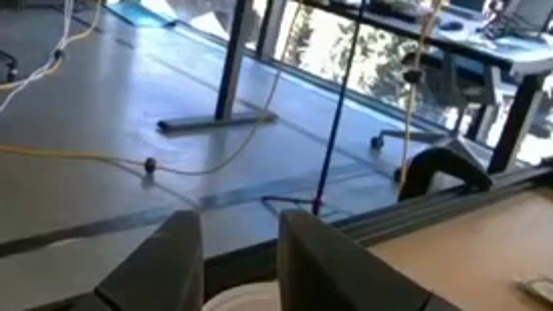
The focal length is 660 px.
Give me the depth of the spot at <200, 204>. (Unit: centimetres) 255.0 cm
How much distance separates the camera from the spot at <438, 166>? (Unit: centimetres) 71.7 cm
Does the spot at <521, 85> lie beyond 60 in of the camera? Yes
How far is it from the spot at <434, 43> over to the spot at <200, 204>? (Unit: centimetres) 103.9 cm
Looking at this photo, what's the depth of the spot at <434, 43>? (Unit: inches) 84.5 in
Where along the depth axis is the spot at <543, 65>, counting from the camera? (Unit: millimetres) 2184 mm
